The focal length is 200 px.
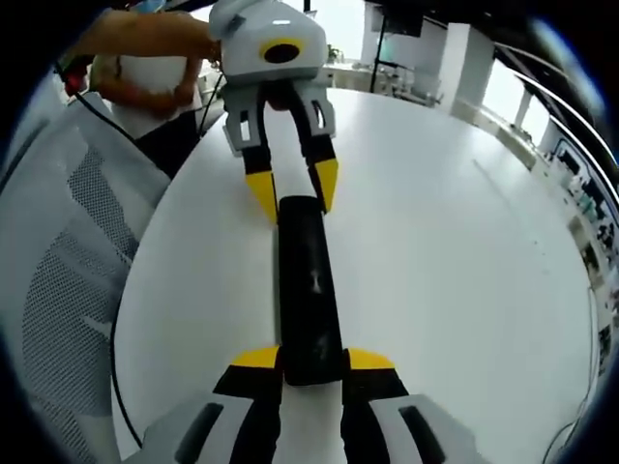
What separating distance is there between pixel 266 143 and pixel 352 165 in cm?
13.6

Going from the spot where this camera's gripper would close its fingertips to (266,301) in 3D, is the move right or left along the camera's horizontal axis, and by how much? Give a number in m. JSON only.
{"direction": "left", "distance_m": 0.044}

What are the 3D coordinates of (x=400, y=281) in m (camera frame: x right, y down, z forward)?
(0.075, 0.028, 0.158)

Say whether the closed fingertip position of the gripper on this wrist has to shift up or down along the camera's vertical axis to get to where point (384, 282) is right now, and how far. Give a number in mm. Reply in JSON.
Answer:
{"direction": "up", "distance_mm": 28}

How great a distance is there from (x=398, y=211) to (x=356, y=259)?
0.277 ft

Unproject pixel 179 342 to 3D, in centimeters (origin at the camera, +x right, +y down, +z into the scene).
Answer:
(-10.1, 7.2, 12.2)

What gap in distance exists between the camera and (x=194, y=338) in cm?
12.5

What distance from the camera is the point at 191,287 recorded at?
14.9 cm

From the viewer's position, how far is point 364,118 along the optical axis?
14.86 inches

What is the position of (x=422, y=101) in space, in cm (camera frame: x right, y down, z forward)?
(158.0, -208.5, 202.1)

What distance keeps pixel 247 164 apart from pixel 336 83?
3.181 metres

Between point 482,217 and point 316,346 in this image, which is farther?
point 482,217

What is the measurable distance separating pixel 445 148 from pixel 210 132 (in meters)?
0.495

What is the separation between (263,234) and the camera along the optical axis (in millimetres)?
182

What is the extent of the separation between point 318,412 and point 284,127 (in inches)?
15.86

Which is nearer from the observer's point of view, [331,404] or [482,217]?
[331,404]

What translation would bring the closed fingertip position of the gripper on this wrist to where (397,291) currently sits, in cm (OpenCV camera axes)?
(6.0, -2.1, 2.6)

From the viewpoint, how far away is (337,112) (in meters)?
0.391

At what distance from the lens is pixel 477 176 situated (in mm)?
282

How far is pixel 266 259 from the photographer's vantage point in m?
0.168

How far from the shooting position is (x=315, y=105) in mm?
145

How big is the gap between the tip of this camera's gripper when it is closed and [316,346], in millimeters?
21

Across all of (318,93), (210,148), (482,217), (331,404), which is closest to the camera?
(331,404)

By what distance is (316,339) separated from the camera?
0.363ft

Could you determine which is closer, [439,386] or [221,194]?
[439,386]

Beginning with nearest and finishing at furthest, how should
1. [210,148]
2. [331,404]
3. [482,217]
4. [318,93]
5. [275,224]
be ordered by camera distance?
[331,404] < [318,93] < [275,224] < [482,217] < [210,148]

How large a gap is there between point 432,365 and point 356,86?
2547 mm
